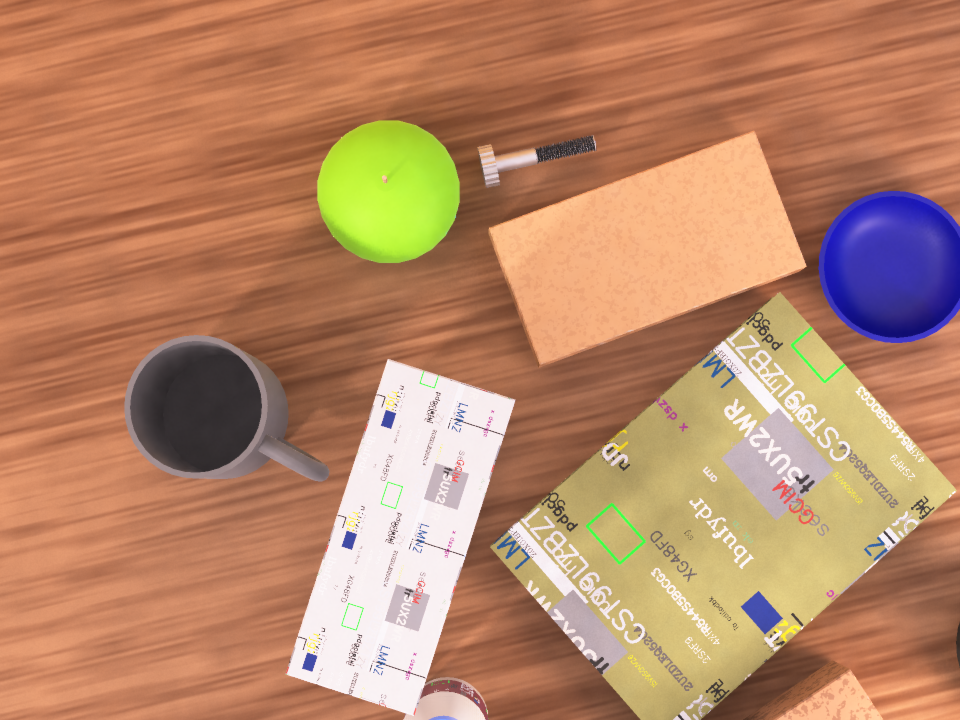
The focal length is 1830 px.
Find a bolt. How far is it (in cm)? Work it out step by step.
Position in the image: (528, 157)
Edge pixels: (481, 167), (595, 142)
Size in the image = sqrt((595 - 481)^2 + (167 - 142)^2) = 117 px
Actual size: about 6.7 cm
Distance = focal length * actual size / size in the image = 1830 * 6.7 / 117 = 104.8 cm
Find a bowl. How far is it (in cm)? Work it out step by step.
Position in the image: (892, 266)
Edge pixels: (889, 191), (889, 342)
Size in the image = 342 - 191 = 151 px
Actual size: about 8.5 cm
Distance = focal length * actual size / size in the image = 1830 * 8.5 / 151 = 103.0 cm
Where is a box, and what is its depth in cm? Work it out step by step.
Position in the image: (400, 537)
Edge pixels: (350, 694), (451, 379)
Size in the image = sqrt((451 - 350)^2 + (694 - 379)^2) = 331 px
Actual size: about 15.2 cm
Distance = focal length * actual size / size in the image = 1830 * 15.2 / 331 = 84.0 cm
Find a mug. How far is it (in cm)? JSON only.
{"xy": [211, 412], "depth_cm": 103.8}
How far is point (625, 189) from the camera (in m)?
1.023
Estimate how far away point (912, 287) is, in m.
1.043
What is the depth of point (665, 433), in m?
1.016
